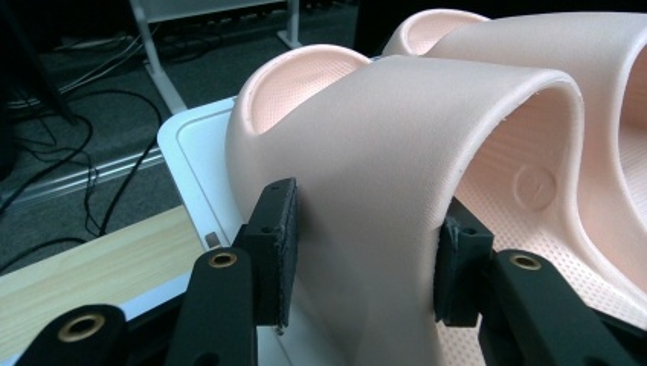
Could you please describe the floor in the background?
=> Dark grey, carpet-like floor
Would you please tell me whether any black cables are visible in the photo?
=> Yes, on the left.
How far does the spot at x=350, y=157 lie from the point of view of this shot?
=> Around 86 mm
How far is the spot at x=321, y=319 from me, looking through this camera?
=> Around 113 mm
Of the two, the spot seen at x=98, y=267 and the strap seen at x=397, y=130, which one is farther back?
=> The spot seen at x=98, y=267
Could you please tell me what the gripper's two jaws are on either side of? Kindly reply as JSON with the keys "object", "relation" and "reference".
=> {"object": "gripper jaws", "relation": "on either side of", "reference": "strap of a pale pink slipper"}
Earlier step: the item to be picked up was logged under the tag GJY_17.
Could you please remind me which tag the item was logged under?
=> GJY_17
